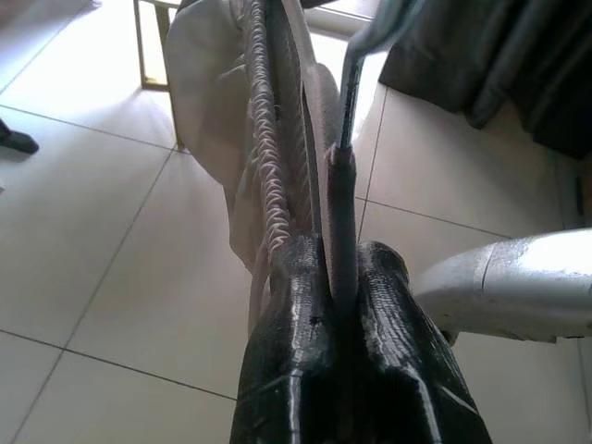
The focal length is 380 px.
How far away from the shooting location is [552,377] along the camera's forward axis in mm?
890

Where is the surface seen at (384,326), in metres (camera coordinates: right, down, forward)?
(0.014, 0.017, 0.062)

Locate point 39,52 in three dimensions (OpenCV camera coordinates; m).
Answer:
(-0.863, -0.559, 1.241)

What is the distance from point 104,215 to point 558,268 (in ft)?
3.228

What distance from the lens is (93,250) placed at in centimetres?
93.4

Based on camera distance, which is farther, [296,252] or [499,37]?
[499,37]

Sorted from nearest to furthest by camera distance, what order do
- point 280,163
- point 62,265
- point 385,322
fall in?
1. point 385,322
2. point 280,163
3. point 62,265

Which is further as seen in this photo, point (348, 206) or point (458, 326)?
point (458, 326)

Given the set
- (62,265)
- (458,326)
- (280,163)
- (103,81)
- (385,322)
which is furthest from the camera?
(103,81)

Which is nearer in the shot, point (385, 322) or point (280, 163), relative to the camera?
point (385, 322)

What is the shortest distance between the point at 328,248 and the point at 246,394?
3.0 cm

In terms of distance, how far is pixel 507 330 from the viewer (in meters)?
0.363

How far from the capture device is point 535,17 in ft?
3.356

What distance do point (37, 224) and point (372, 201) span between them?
2.893ft

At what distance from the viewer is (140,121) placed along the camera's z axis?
1125 mm

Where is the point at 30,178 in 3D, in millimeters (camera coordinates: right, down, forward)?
(-731, -118, 1018)

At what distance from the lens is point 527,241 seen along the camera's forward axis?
13.83 inches

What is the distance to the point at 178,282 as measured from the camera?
2.971ft

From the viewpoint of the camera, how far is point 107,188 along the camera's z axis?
101.3 cm

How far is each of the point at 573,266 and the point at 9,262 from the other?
1.108 meters

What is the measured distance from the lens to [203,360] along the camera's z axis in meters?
0.836

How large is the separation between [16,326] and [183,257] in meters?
0.395

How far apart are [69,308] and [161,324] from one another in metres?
0.220
